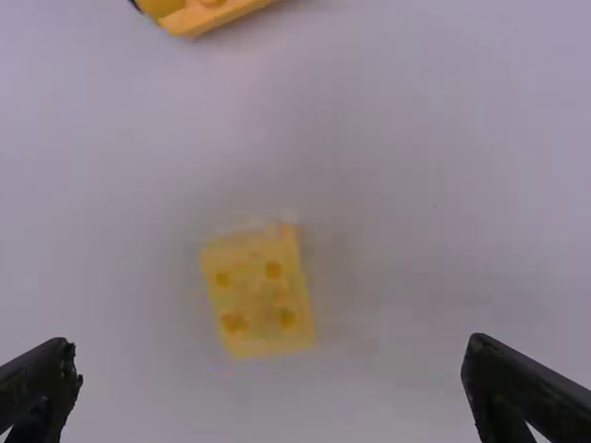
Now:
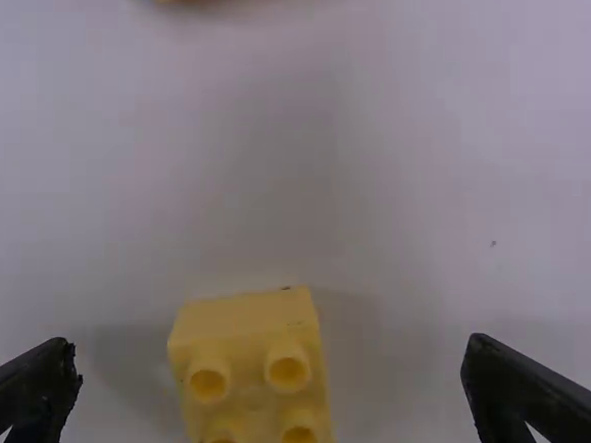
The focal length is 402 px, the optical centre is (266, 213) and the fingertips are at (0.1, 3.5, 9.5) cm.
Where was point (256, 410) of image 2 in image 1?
[255, 304]
